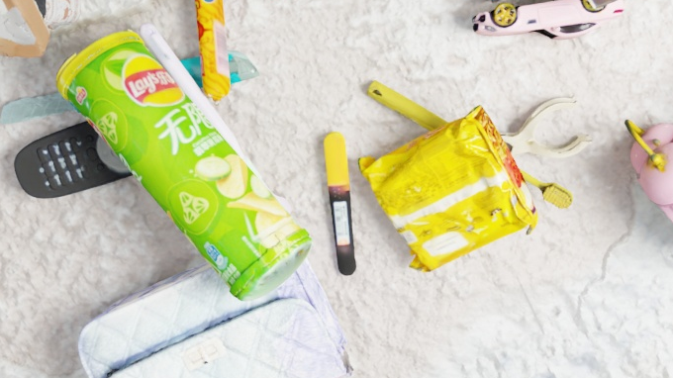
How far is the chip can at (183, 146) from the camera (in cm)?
67.6
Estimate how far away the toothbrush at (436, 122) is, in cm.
73.4
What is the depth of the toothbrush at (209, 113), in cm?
72.7
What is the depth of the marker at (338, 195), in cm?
75.6
